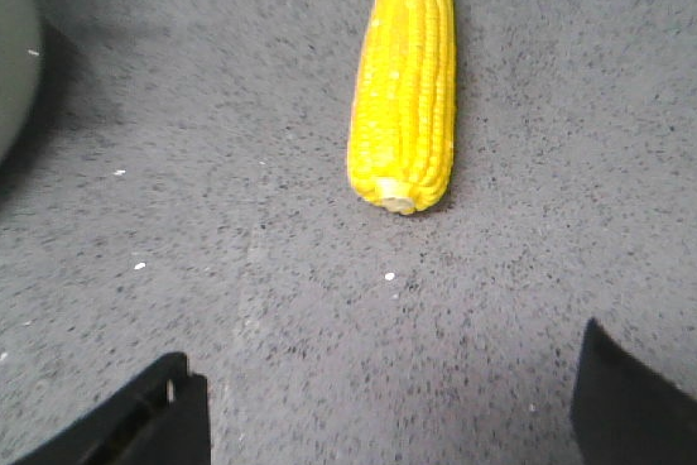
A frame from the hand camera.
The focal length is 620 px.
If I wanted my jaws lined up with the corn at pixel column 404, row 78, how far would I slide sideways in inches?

Right: 0.4 inches.

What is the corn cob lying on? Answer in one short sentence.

The corn cob is lying on a grey speckled surface.

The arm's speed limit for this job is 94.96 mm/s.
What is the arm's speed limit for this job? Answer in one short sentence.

The arm's speed limit is 94.96 mm/s.

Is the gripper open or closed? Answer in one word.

Open

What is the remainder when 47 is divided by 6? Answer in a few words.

The remainder is 5.

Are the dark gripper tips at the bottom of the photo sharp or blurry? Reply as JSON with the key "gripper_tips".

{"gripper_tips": "blurry"}

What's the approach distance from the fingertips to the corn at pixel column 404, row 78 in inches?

~8.2 inches.

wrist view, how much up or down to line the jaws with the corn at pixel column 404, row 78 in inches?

Up: 1.2 inches.

